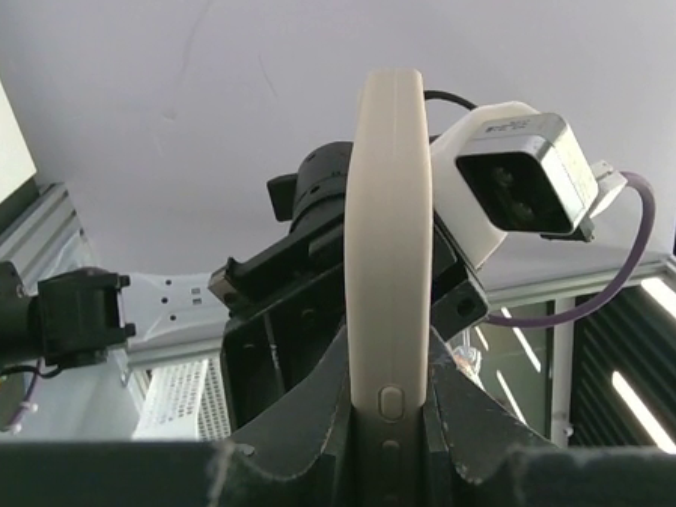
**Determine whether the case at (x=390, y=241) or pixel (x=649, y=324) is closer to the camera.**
The case at (x=390, y=241).

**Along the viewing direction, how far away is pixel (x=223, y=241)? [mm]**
910 mm.

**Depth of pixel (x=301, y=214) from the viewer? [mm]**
279 mm.

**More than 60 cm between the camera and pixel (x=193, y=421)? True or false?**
True.

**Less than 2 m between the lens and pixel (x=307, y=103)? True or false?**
True.

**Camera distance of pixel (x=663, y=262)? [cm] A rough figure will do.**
97 cm.

